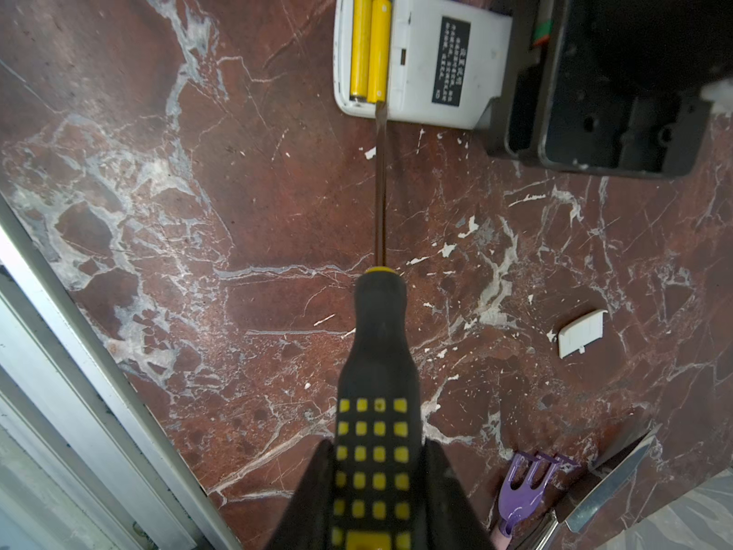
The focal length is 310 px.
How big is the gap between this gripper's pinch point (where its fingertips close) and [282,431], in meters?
0.164

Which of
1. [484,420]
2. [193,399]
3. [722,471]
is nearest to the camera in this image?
[193,399]

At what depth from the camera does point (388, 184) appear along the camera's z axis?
0.195 m

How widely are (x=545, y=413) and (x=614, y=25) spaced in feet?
1.060

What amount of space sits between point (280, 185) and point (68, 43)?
0.332 ft

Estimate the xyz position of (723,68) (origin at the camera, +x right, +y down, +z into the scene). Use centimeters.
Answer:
(8.8, -4.7, 7.5)

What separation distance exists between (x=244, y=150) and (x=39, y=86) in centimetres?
8.5

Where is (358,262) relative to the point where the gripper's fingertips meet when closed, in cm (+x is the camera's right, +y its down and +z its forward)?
(-0.6, -5.9, 11.2)

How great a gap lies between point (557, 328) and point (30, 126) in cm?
36.8

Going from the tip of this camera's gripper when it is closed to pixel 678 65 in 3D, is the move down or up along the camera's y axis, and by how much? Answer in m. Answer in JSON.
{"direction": "up", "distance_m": 0.103}

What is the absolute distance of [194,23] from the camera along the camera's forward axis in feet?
0.484

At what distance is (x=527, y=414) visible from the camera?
1.001 ft

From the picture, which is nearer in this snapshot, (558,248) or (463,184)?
(463,184)

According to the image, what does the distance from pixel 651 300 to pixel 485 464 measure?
22.6 centimetres

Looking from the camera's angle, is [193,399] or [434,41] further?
[193,399]

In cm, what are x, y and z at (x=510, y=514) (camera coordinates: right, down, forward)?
(15.9, 24.7, 33.5)

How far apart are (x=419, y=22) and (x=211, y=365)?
21.8cm

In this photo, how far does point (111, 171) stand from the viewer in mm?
157

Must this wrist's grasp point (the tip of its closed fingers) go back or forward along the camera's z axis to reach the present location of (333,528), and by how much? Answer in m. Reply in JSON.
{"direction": "back", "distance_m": 0.032}

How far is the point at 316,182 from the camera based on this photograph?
7.23 inches

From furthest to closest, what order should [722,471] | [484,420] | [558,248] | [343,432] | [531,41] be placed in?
[722,471] → [484,420] → [558,248] → [531,41] → [343,432]

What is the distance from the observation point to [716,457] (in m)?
0.465

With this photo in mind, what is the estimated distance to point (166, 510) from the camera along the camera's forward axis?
0.226m

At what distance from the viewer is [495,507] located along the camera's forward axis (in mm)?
342

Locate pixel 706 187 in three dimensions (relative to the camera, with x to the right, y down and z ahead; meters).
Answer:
(0.306, -0.074, 0.272)

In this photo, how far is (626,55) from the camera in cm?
8.8

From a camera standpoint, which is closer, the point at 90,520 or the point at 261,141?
the point at 261,141
